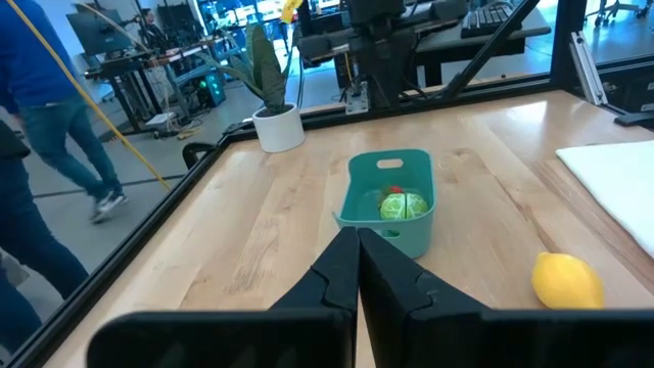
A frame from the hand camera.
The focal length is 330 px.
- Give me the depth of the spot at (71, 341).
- 33.2 centimetres
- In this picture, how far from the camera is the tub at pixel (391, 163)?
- 44.7 centimetres
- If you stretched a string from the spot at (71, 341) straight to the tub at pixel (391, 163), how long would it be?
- 41.1 centimetres
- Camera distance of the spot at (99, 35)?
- 343.8 centimetres
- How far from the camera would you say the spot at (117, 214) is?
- 241.1 centimetres
